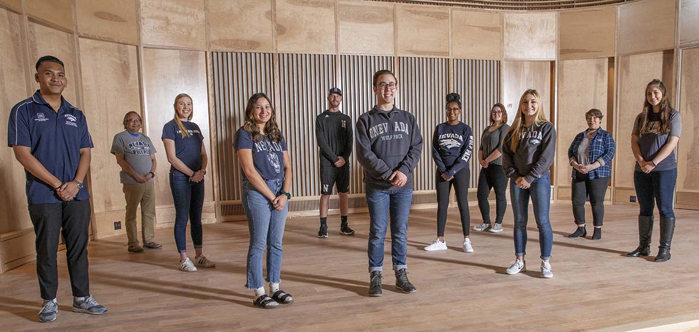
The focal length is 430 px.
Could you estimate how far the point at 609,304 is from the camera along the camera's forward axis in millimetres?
2744

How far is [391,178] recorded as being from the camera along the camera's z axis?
115 inches

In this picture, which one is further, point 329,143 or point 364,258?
point 329,143

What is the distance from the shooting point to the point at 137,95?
18.4 ft

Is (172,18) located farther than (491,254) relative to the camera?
Yes

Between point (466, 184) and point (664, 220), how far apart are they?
5.56ft

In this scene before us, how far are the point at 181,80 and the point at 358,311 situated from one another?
174 inches

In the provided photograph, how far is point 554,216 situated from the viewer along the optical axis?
5.99 metres

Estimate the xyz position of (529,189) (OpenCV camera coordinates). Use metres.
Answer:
(1.41, 0.18, 3.37)

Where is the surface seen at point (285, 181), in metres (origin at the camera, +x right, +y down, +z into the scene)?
(-0.43, 0.11, 2.92)

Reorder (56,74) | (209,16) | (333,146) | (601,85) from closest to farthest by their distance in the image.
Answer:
(56,74) < (333,146) < (209,16) < (601,85)

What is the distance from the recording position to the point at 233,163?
621 centimetres

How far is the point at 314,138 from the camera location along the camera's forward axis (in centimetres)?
643

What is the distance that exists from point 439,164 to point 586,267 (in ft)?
4.88

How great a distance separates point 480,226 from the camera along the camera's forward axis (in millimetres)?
5211

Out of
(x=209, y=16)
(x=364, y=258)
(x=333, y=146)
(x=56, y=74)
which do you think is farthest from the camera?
(x=209, y=16)

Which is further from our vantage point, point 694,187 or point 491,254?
point 694,187

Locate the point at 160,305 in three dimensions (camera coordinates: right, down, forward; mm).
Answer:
(-1290, 949, 2936)

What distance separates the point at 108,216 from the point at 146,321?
124 inches

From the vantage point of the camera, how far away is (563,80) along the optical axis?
7184mm

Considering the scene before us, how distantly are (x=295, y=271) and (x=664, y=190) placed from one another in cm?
321

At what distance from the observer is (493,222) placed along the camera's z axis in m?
5.61

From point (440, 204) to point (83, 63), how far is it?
443 centimetres
